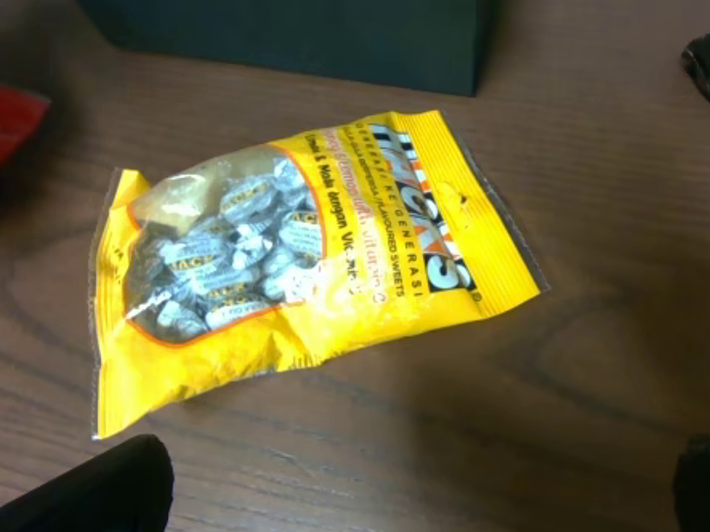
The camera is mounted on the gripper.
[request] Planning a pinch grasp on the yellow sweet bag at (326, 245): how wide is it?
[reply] 8.9 cm
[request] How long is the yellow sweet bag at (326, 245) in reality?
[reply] 16.5 cm
